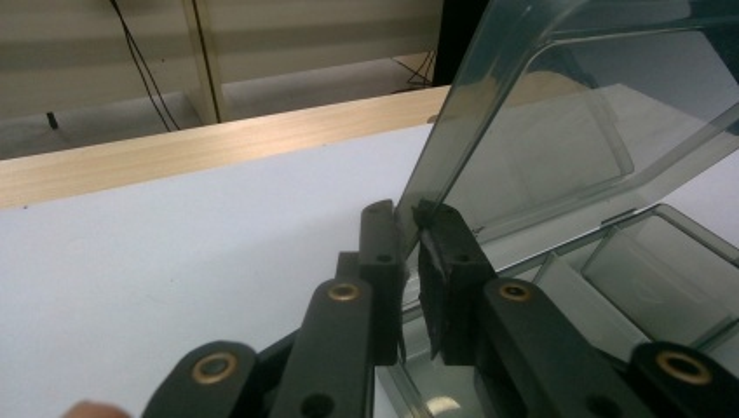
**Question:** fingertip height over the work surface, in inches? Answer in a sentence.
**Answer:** The fingertips are 3.7 inches off the work surface.

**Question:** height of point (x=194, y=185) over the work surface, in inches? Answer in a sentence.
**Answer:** Measured up from the work surface, point (x=194, y=185) is at 0.0 inches.

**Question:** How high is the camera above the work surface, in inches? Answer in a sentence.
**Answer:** The camera is 6.9 inches above the work surface.

